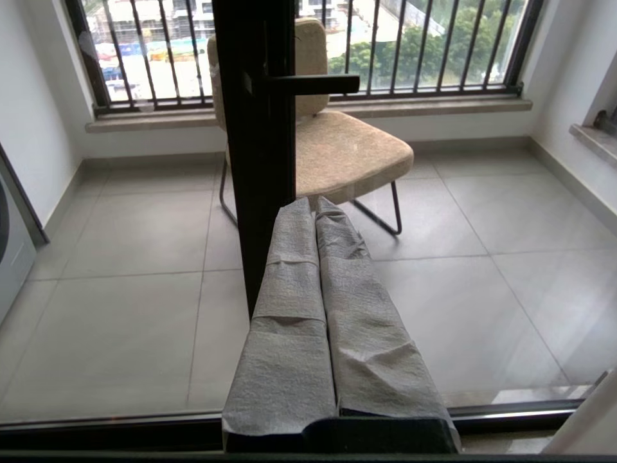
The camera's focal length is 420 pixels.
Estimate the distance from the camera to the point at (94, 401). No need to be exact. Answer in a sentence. The depth is 1.3 meters.
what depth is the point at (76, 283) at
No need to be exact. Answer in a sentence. The depth is 1.7 meters.
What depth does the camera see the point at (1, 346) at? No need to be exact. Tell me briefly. Roughly 1.4 meters.
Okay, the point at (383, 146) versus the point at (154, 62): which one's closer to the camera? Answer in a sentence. I'd say the point at (383, 146).
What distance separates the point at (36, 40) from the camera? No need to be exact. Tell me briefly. Close to 1.9 meters.
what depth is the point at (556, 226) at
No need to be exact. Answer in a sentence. It's about 2.0 meters away.
